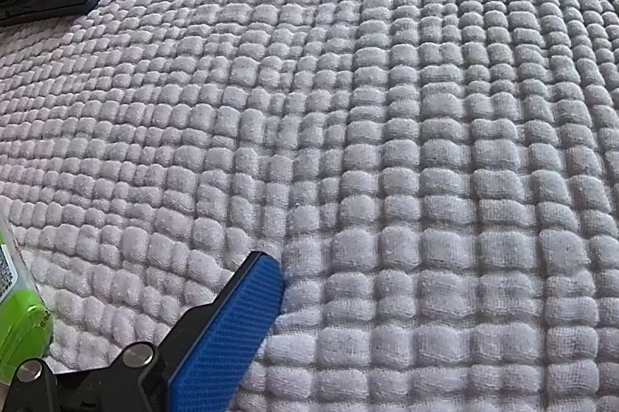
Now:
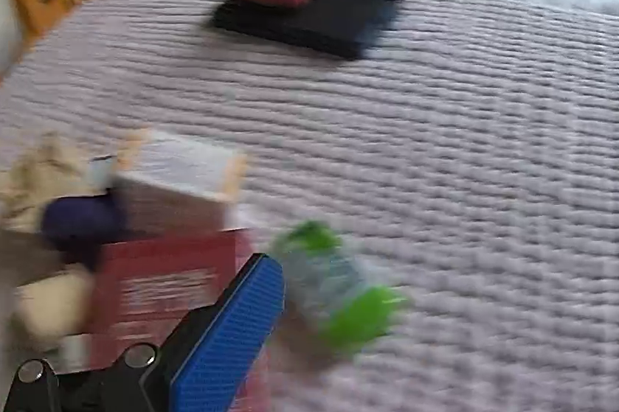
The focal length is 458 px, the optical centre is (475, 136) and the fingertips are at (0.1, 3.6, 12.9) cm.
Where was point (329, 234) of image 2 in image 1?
out of view
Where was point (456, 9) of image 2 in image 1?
out of view
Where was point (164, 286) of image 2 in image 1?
out of view
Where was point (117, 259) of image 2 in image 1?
out of view
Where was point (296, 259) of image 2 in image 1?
out of view
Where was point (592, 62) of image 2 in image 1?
out of view
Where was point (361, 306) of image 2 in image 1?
[1, 322]
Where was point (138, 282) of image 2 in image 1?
out of view
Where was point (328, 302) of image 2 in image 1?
out of view
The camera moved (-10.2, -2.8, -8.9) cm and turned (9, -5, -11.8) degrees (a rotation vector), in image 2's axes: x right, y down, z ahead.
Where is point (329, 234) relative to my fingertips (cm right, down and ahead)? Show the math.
In image 1: out of view, so can't triangulate
Estimated depth ≈ 18.7 cm
Right of the camera ≈ -6.3 cm
Down from the camera ≈ 4.2 cm
From the fingertips = (right, down, depth) - fingertips = (-6.3, 4.2, 18.7) - (0.1, 3.6, 12.9) = (-6.4, 0.6, 5.8) cm
Between the fingers? no
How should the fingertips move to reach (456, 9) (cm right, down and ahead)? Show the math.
In image 1: out of view, so can't triangulate
Estimated depth ≈ 34.5 cm
Right of the camera ≈ -1.5 cm
Down from the camera ≈ -9.9 cm
From the fingertips = (right, down, depth) - fingertips = (-1.5, -9.9, 34.5) - (0.1, 3.6, 12.9) = (-1.6, -13.5, 21.6) cm
Between the fingers? no
